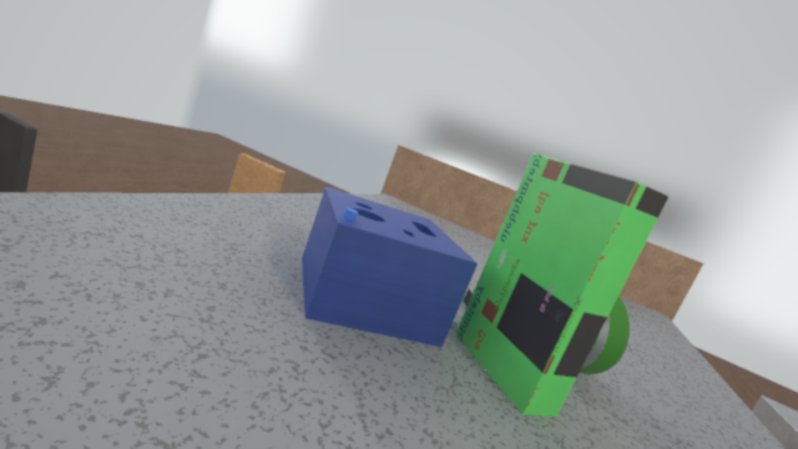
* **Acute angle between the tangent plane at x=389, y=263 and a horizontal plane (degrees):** 90°
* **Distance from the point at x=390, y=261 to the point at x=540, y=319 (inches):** 4.4 in
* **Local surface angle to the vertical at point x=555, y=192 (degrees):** 0°
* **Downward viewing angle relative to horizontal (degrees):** 11°
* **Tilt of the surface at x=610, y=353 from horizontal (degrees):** 86°
